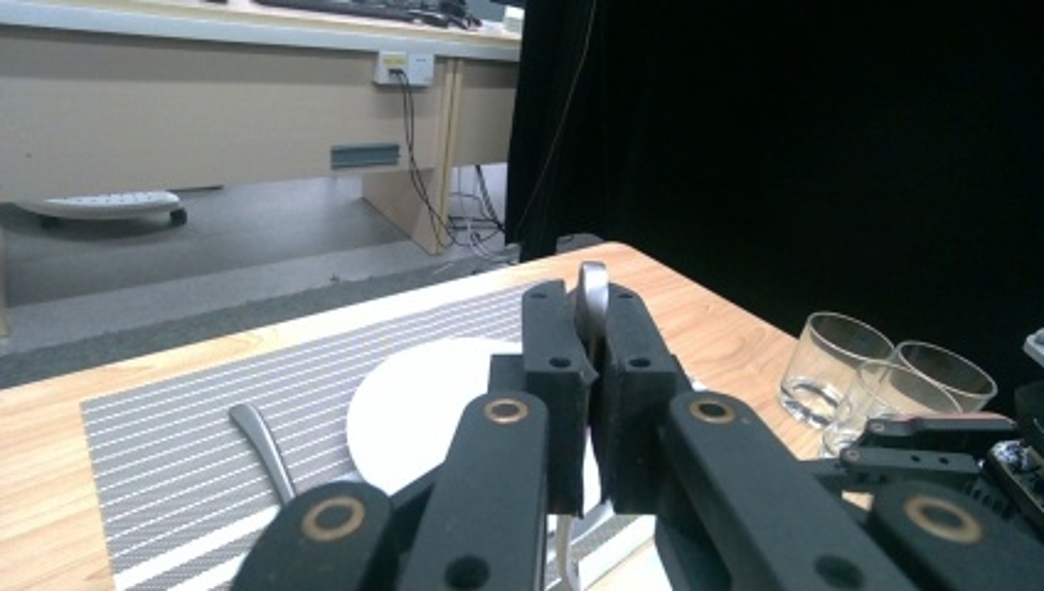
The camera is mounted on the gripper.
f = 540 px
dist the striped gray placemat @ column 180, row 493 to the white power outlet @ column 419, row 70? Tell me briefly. Just about 141.5 cm.
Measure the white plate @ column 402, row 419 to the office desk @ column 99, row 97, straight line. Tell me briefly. About 118.5 cm, straight-line.
